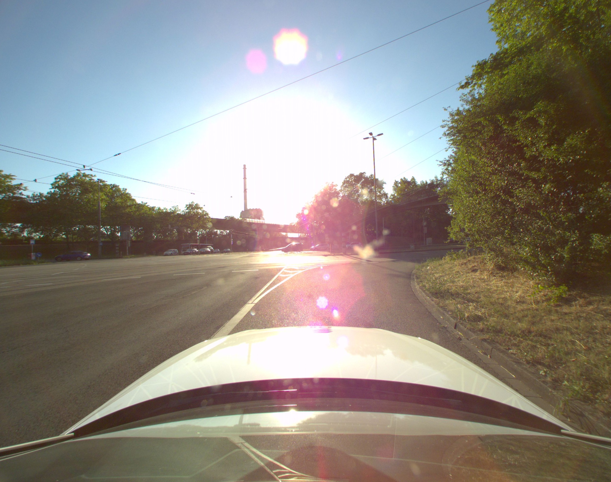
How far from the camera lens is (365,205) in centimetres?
6562

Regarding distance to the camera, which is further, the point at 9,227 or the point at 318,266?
the point at 9,227

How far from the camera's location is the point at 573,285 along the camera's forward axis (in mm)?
4519

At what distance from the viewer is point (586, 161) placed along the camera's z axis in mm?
3520

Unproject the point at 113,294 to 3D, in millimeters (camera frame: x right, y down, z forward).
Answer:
(-6366, 1767, 7407)

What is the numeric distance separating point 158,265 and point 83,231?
148 feet

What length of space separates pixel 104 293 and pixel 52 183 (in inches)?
2557

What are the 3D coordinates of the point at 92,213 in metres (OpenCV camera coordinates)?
(-45.75, -5.42, 48.03)

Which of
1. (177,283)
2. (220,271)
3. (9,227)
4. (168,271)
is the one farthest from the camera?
(9,227)

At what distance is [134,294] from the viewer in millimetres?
7367

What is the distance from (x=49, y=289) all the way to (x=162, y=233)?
6120cm

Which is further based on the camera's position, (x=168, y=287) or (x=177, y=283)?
(x=177, y=283)

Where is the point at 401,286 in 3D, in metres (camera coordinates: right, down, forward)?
(3.14, 1.59, 7.83)

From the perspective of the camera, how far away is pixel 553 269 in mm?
4685

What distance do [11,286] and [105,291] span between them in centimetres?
596

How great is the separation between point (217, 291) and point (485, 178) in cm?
843

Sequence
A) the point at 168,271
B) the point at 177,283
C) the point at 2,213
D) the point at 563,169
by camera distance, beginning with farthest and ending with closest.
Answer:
the point at 2,213 > the point at 168,271 > the point at 177,283 > the point at 563,169

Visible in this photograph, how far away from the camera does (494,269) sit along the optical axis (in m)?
7.27

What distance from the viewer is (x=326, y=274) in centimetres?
1110

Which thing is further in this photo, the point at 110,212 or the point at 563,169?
the point at 110,212

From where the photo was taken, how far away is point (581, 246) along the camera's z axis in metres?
4.02

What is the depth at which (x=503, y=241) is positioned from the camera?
595 centimetres

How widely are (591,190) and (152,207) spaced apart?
9004 centimetres
